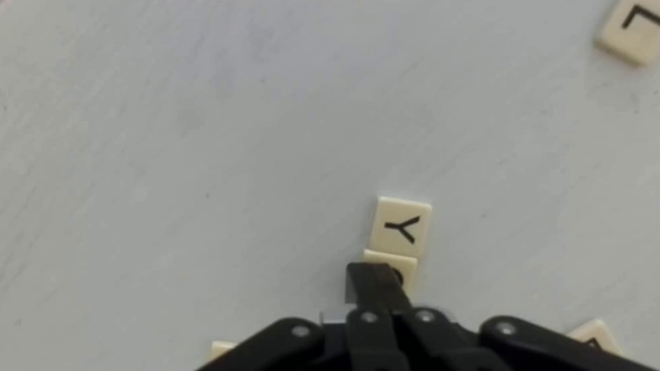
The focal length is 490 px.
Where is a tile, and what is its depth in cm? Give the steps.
Location: (401, 220)
Endpoints: (373, 222), (426, 231)
Apparent size = √((426 - 373)² + (231 - 222)²) = 54 px
True size ≈ 1.8 cm
Distance = focal length × true size / apparent size = 490 × 1.8 / 54 = 16.3 cm
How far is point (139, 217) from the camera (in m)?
0.175
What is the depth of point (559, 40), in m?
0.156
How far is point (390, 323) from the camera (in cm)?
12.6
